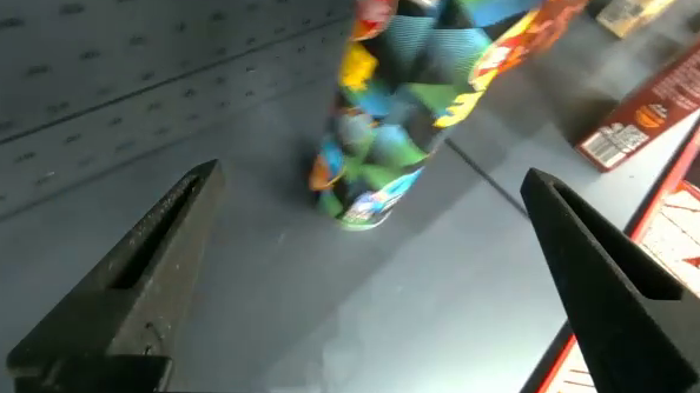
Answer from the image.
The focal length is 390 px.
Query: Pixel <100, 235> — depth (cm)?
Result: Close to 22.7 cm.
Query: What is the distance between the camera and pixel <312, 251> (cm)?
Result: The depth is 26.0 cm.
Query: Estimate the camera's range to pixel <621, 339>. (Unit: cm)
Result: Its depth is about 8.6 cm.
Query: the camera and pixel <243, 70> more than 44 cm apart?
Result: No.
